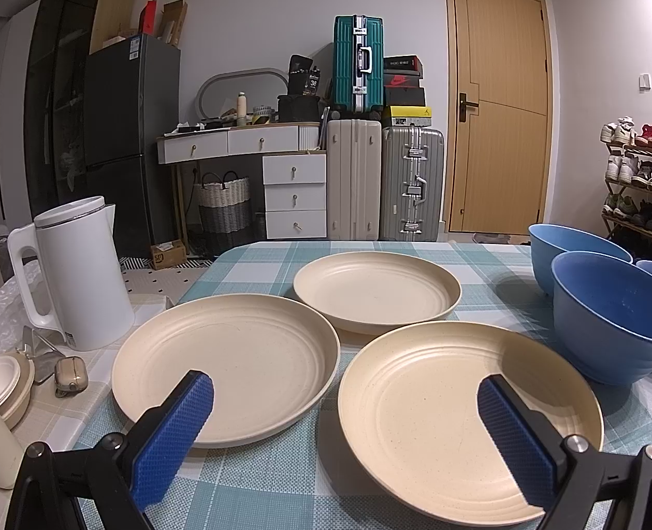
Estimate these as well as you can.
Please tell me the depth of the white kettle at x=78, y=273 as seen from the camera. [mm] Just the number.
428
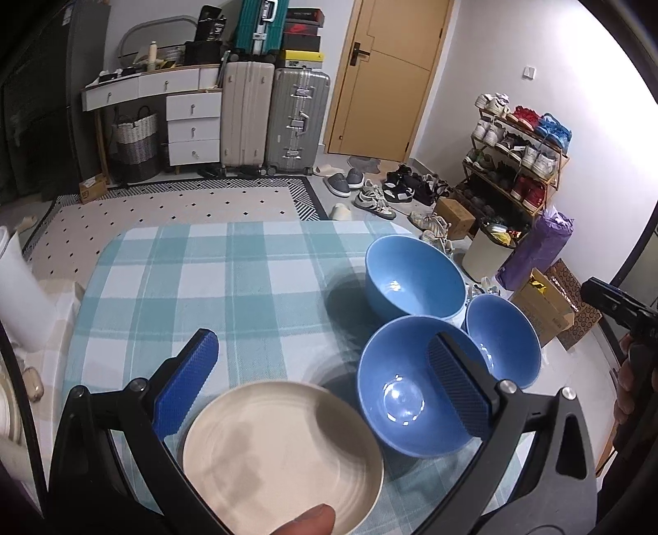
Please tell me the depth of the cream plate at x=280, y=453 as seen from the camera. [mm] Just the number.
233
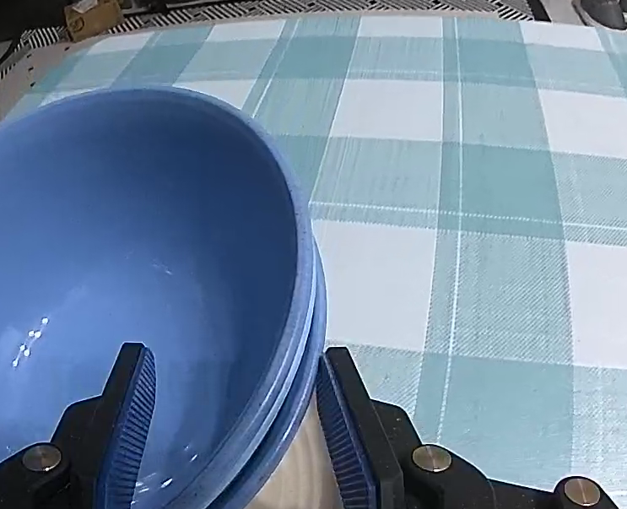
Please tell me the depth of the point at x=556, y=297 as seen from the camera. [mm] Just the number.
265
